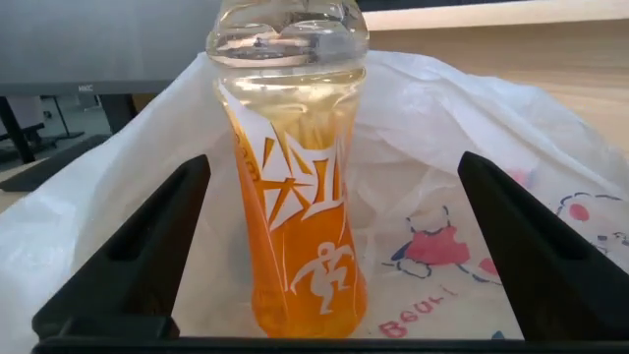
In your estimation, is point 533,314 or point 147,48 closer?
point 533,314

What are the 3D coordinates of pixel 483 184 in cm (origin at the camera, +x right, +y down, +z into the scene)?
(5.6, 0.2, 10.5)

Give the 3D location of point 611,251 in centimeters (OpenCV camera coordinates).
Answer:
(17.9, 4.4, 18.9)

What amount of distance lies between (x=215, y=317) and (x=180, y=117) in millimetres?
126

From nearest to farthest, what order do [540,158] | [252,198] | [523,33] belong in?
[252,198] < [540,158] < [523,33]

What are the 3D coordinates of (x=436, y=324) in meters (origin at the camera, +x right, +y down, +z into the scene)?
(0.081, 0.097, 0.208)

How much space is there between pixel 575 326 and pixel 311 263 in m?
0.099

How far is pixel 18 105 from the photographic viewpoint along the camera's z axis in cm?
92.1

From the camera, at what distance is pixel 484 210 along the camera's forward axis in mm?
104

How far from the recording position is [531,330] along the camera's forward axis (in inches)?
3.14

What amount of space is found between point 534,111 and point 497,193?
0.171m

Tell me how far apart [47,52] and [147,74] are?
0.139 metres

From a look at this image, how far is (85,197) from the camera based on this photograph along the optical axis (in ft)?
0.367

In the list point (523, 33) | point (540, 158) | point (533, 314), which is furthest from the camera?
point (523, 33)

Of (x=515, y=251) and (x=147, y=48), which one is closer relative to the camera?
(x=515, y=251)

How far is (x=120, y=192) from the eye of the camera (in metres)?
0.119

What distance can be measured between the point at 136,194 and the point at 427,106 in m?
0.207

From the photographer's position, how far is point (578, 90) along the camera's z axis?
1.218 feet

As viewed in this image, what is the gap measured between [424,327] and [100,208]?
0.644 ft

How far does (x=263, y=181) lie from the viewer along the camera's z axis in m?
0.128

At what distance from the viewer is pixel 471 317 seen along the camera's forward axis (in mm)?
210

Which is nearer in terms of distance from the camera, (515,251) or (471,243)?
(515,251)

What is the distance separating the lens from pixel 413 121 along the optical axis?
0.248 meters
